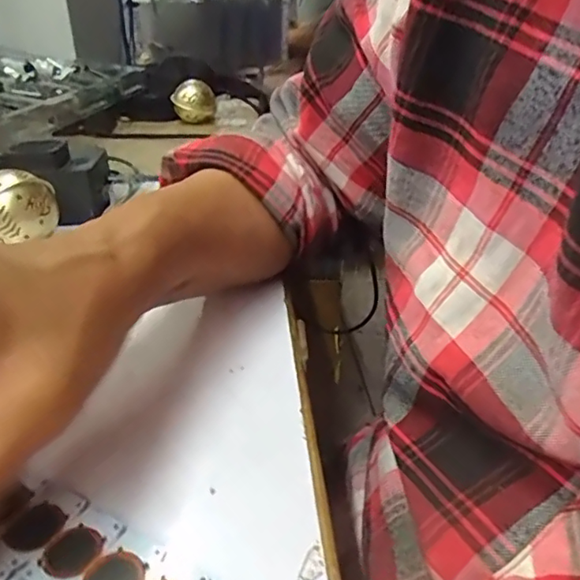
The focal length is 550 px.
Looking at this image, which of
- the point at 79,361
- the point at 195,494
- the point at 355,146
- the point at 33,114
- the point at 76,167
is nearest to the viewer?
the point at 79,361

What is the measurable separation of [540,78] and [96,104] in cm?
58.1

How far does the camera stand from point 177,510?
186mm

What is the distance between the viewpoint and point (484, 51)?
0.214 metres

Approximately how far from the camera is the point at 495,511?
0.697 feet

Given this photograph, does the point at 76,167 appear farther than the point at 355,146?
Yes

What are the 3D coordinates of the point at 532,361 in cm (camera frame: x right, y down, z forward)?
(9.0, 2.7, 20.6)

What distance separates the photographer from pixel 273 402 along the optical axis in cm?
24.1

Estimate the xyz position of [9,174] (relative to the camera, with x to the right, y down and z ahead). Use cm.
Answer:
(-18.5, -7.6, 35.8)

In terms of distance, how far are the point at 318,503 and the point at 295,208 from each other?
0.546 feet

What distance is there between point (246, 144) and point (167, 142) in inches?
16.47

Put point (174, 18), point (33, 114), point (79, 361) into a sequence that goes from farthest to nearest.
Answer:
point (174, 18) > point (33, 114) > point (79, 361)

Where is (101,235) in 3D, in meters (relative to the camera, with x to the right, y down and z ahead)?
(-0.070, -0.020, 0.200)

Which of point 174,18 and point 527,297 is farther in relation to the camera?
point 174,18

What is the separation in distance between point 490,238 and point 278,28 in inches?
48.01

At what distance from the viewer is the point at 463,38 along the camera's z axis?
0.218m

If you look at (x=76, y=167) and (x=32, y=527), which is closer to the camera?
(x=32, y=527)

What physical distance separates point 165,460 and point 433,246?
148 mm

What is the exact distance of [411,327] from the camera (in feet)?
0.841

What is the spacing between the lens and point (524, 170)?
208 mm

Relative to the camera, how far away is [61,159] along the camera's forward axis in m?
0.418

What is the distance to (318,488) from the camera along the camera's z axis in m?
0.195

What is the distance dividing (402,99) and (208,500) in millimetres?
181
